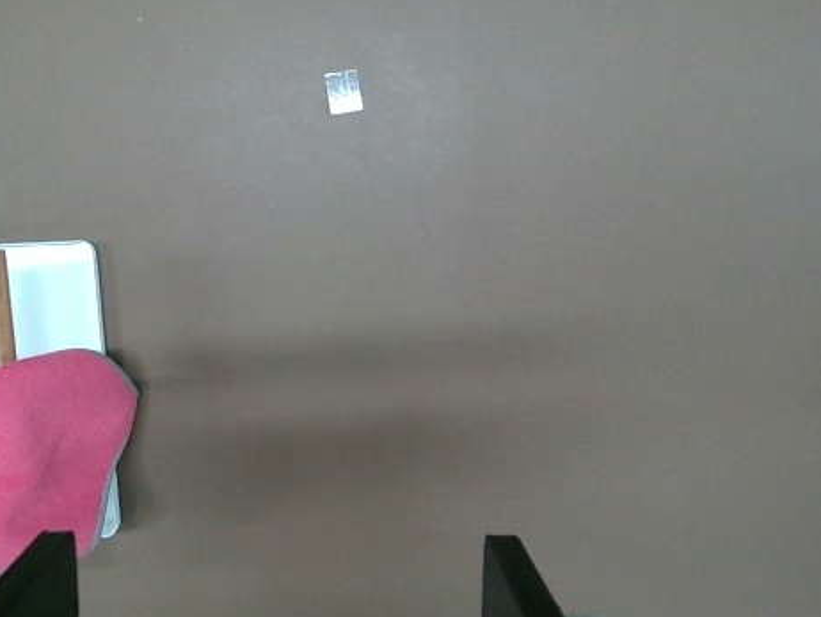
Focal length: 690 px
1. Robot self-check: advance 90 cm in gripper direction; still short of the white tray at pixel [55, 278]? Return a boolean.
false
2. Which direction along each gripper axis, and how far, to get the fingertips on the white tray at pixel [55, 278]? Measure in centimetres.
Go 20.1 cm left, 3.6 cm up and 37.4 cm forward.
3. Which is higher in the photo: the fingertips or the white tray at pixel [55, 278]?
The white tray at pixel [55, 278] is higher in the photo.
